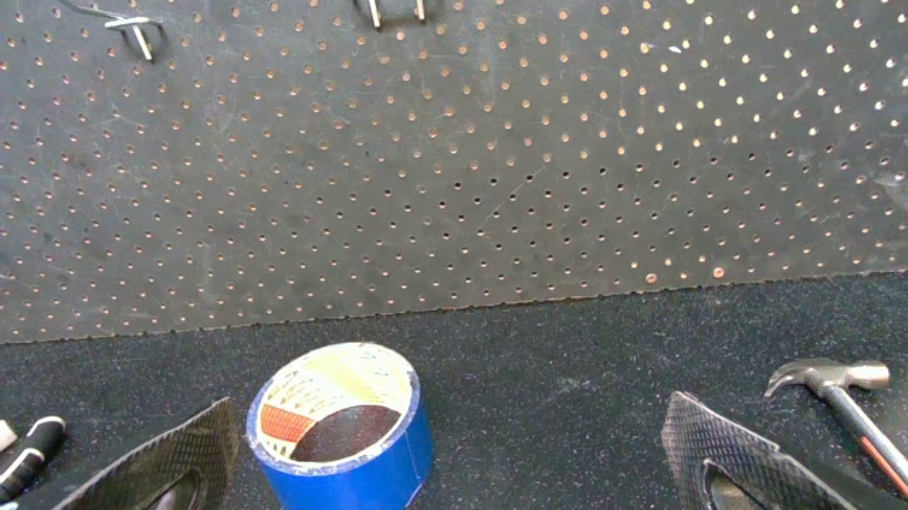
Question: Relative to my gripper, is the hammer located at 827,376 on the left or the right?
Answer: Right.

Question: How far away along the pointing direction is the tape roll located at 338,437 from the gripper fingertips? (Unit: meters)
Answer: 0.123 meters.

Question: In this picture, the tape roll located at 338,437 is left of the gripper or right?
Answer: Left.

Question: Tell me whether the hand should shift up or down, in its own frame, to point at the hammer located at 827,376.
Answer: Down.

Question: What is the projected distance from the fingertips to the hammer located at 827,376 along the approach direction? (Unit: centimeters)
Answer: 12.9 centimeters.

